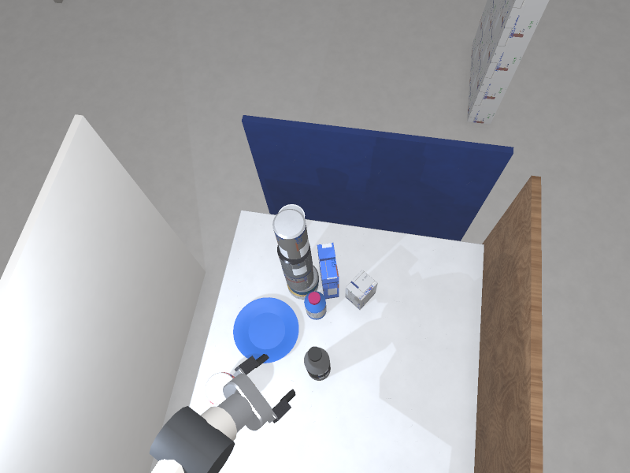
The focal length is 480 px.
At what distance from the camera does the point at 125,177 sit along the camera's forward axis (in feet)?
4.414

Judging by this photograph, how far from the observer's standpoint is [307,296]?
1216 millimetres

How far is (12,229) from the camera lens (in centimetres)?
227.5

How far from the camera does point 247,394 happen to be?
89.2 centimetres

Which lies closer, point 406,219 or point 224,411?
point 224,411

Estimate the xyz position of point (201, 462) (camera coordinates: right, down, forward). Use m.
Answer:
(-0.177, 0.350, 0.741)

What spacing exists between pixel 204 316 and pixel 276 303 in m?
0.873

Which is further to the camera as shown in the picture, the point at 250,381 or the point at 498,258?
the point at 498,258

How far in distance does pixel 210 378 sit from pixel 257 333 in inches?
7.92

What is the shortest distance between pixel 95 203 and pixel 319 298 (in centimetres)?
61.9

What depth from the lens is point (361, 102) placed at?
97.33 inches

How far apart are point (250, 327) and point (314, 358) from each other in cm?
31.4

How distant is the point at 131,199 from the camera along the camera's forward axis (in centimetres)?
139.7

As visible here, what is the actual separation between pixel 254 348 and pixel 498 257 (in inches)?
26.05

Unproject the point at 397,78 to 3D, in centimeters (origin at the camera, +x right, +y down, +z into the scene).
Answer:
(43.5, -83.5, 252.4)

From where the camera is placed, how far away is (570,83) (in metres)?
2.460

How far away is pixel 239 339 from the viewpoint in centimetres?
125.6

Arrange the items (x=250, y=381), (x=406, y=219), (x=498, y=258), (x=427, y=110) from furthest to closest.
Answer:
(x=427, y=110) > (x=406, y=219) > (x=498, y=258) > (x=250, y=381)

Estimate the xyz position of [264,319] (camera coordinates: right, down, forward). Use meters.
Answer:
(-0.135, 0.224, 1.285)

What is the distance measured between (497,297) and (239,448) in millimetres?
722

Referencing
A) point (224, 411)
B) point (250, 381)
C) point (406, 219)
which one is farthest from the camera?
point (406, 219)

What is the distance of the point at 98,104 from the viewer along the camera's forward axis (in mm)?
2549
